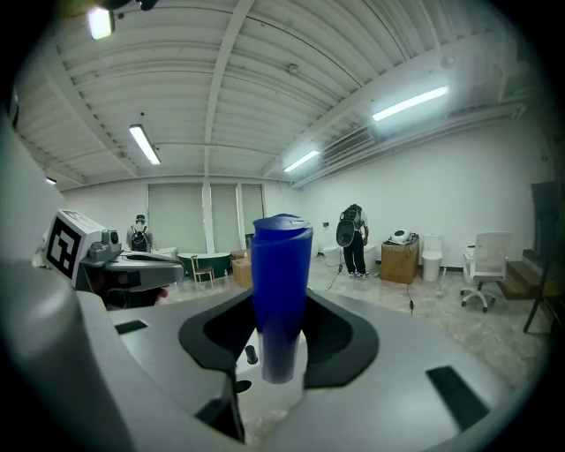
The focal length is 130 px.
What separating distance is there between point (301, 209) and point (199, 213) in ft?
11.523

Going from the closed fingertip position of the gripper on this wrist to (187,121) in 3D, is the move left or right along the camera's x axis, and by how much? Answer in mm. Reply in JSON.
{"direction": "left", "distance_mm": 1552}

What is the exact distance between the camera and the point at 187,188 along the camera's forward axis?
131.04 inches

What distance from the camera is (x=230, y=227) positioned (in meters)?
3.954

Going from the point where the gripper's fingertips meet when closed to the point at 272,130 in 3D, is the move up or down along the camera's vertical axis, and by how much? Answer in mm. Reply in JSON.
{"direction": "up", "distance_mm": 1826}

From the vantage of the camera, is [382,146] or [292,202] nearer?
[382,146]

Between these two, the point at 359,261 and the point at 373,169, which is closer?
the point at 359,261

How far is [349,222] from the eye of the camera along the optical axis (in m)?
2.207

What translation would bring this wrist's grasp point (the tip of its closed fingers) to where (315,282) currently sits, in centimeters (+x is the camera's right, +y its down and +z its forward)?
(66.3, 113.2, 237.9)

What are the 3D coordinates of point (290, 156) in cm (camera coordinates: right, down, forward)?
(19.7, -158.0, 299.8)

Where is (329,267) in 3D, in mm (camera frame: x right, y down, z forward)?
(1179, 1136, 3143)

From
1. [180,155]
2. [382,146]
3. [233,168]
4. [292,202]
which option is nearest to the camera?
[382,146]

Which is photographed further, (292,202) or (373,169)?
(292,202)

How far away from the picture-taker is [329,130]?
229.0 centimetres

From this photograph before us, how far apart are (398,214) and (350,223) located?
1.329 meters

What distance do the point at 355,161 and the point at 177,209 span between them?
16.331ft

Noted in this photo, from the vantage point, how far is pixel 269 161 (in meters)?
3.543

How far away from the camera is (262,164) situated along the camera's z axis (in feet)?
12.183

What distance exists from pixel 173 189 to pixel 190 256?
79.59 inches

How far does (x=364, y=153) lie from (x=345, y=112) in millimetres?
1234

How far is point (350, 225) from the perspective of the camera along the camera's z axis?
219.3 centimetres

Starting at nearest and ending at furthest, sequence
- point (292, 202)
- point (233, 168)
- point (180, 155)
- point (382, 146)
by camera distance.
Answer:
point (382, 146)
point (180, 155)
point (233, 168)
point (292, 202)

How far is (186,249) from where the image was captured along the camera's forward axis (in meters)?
3.214

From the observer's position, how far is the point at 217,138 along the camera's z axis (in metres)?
2.212

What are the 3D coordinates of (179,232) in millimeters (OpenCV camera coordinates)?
(-2854, 277, 3158)

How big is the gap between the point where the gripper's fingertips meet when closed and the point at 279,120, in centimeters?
263.7

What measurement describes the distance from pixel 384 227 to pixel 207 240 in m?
4.544
